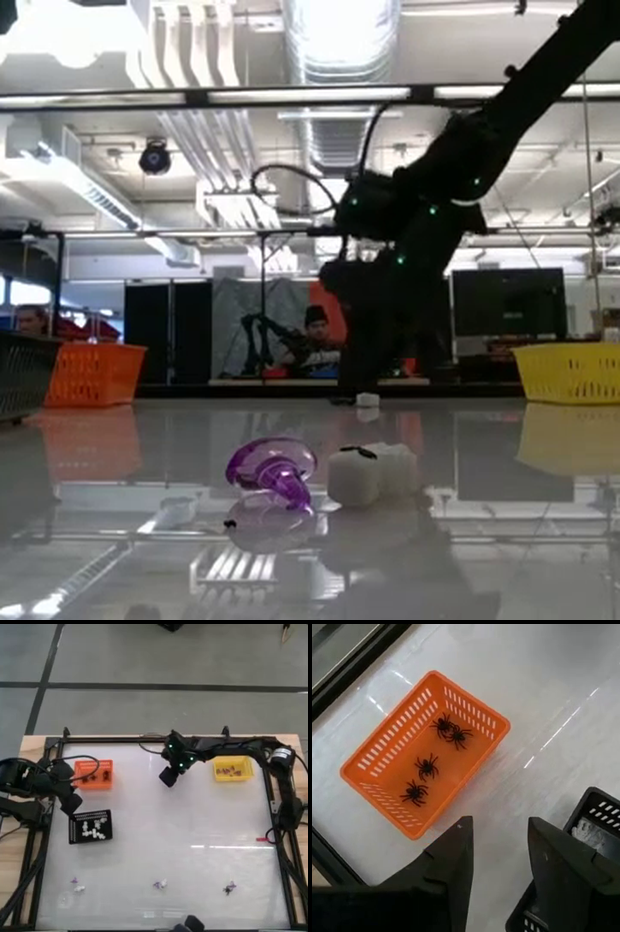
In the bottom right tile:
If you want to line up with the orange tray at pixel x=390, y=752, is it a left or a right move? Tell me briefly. Left!
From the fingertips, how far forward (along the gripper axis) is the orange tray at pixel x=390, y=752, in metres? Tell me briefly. Looks like 0.220 m.
